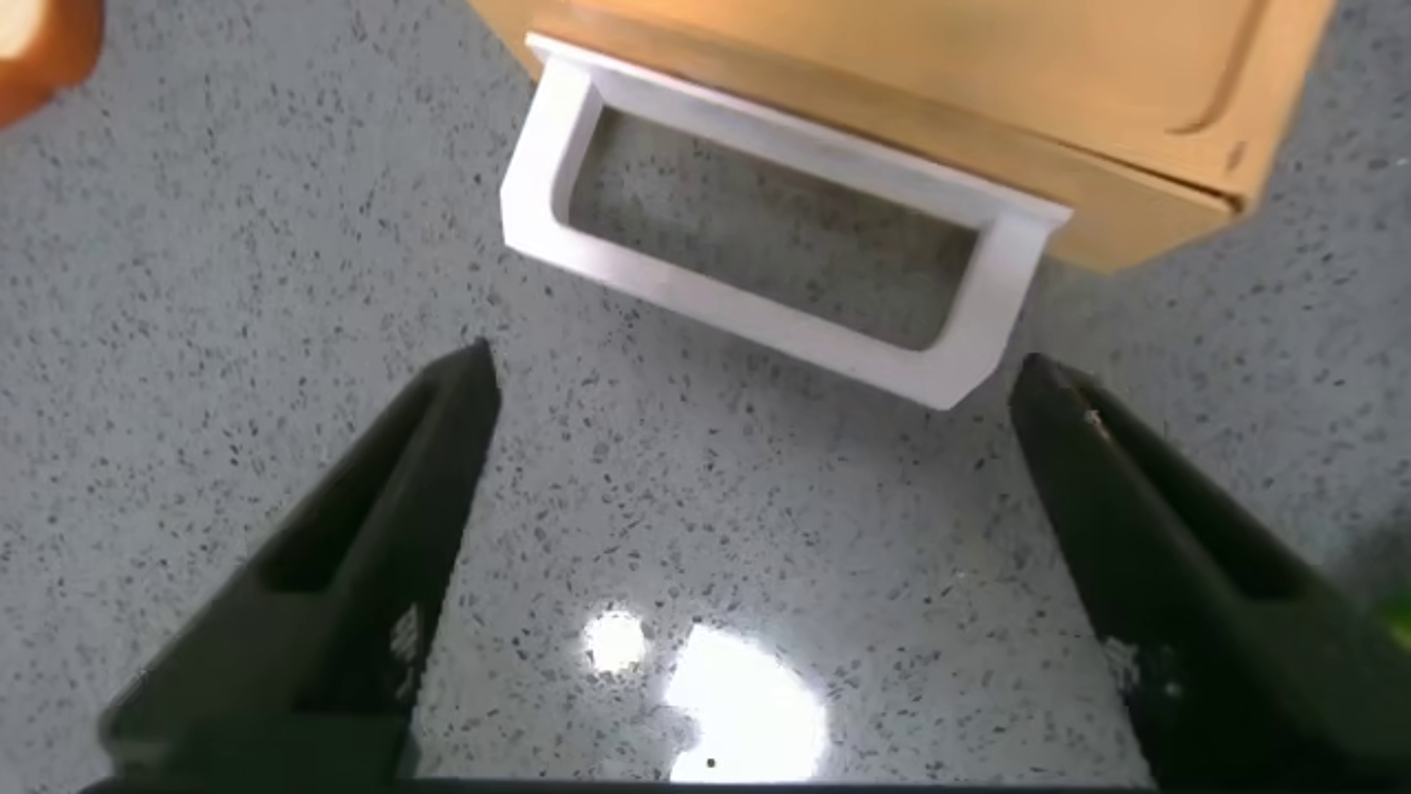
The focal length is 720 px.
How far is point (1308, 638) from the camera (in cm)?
7.0
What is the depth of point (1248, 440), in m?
0.217
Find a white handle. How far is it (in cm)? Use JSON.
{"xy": [589, 80], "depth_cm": 20.2}
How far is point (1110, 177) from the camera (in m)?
0.155
